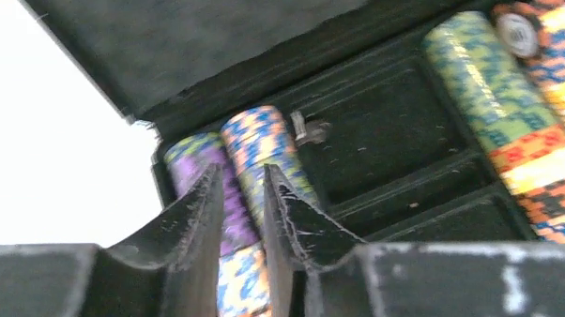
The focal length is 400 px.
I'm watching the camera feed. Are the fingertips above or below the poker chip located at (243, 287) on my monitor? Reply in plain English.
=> In the photo, the fingertips are above the poker chip located at (243, 287).
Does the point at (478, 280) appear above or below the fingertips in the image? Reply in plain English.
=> The point at (478, 280) appears below the fingertips in the image.
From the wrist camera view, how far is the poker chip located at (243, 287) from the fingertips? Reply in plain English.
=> The gap from the gripper tips to the poker chip located at (243, 287) is around 11.5 cm.
